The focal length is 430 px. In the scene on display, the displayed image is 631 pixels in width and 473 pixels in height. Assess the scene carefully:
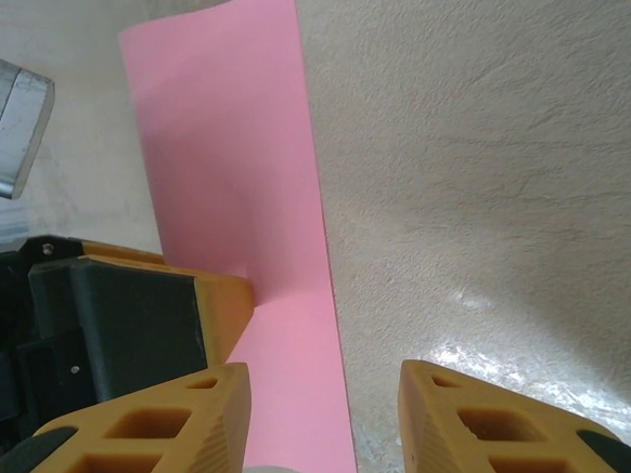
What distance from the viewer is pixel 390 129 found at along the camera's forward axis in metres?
0.12

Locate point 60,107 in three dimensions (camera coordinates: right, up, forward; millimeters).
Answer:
(-215, 109, 359)

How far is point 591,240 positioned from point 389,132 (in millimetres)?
57

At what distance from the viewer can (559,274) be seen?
0.09 metres

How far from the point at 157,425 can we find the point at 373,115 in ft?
0.31

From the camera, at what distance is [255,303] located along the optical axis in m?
0.19

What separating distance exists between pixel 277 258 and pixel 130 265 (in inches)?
2.21

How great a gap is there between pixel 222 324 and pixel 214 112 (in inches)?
3.58

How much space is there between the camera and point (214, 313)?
0.482ft

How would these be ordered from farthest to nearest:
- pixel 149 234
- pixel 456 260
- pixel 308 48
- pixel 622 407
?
pixel 149 234 > pixel 308 48 > pixel 456 260 > pixel 622 407

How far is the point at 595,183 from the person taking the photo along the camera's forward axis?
0.277 feet

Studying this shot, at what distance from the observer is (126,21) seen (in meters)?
0.23

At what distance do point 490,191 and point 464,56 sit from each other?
0.106 feet

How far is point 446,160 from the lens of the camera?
0.354 feet

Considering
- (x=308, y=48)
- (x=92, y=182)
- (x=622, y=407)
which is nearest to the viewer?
(x=622, y=407)

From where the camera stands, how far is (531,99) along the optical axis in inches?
3.54

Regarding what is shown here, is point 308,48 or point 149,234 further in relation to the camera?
point 149,234

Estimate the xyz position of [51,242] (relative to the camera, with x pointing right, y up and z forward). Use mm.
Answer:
(-115, -3, 186)

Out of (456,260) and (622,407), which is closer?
(622,407)

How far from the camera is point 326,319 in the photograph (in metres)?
0.16

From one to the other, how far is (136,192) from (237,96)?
0.13 metres

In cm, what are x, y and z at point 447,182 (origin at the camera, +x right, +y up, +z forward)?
(3.4, 1.4, 10.9)

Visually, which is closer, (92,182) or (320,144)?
(320,144)
